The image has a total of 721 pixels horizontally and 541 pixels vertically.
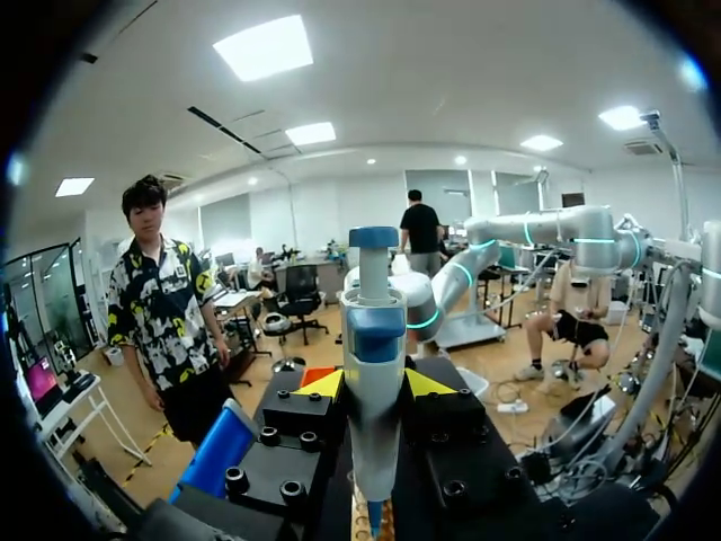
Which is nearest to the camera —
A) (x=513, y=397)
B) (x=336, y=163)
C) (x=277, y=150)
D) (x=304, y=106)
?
(x=513, y=397)

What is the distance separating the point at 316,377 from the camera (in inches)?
28.39

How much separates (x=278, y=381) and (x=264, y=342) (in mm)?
2336

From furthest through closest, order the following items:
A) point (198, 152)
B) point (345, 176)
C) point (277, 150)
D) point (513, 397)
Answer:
1. point (345, 176)
2. point (277, 150)
3. point (198, 152)
4. point (513, 397)

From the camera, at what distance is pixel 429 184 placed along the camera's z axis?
5236 mm

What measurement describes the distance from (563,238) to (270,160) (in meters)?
4.07

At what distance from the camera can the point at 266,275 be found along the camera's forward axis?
14.532 ft

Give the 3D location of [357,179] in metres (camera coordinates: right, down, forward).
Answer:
(-0.320, -2.300, 5.058)

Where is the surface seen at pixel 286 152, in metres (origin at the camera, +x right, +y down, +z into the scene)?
(-1.358, -2.059, 3.251)

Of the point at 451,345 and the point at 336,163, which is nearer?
the point at 451,345

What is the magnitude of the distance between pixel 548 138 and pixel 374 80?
9.771 ft

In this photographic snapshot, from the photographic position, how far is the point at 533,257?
11.234 ft

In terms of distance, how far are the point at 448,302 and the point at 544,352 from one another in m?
2.10

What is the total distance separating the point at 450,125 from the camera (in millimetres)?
2741

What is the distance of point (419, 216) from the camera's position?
2587mm

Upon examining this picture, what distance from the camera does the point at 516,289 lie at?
3774 mm

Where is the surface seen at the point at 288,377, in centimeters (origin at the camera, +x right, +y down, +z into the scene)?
(-31.6, 36.4, 82.6)

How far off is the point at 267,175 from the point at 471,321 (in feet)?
13.67

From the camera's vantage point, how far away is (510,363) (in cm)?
185.3

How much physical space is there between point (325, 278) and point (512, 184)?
5.31m

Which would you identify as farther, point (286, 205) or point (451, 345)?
point (286, 205)

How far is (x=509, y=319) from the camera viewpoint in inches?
97.39

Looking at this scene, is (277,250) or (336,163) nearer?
(336,163)
